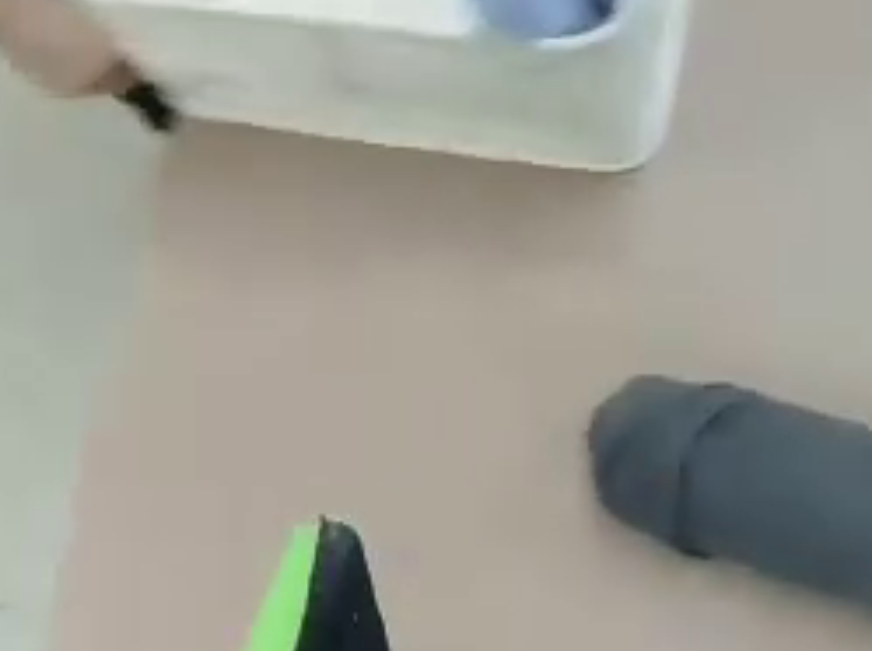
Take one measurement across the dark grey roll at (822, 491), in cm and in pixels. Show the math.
Real size ≈ 7.7 cm
Edge pixels: (789, 585), (848, 421)
Size in the image = √((848 − 789)² + (585 − 421)²) = 174 px
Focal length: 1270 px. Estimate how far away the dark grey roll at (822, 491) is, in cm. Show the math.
Distance from the camera = focal length × real size / size in the image = 1270 × 7.7 / 174 = 56.2 cm
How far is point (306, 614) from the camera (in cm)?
11.9
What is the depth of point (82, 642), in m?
0.59
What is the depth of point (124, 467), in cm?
62.3
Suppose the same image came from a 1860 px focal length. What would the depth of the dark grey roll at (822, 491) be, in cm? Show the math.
Distance from the camera = focal length × real size / size in the image = 1860 × 7.7 / 174 = 82.3 cm
